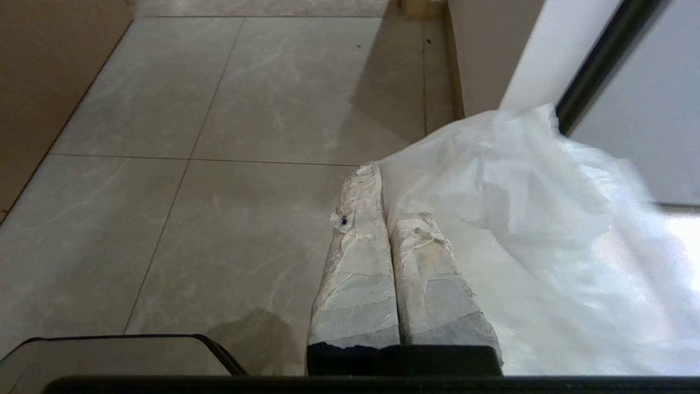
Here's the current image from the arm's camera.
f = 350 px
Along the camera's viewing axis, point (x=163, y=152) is 93.5 centimeters out.
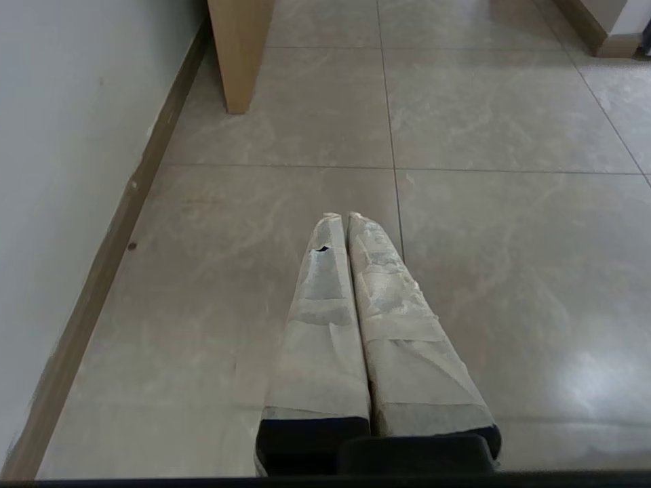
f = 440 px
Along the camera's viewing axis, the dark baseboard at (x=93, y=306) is 81.8 centimeters out.
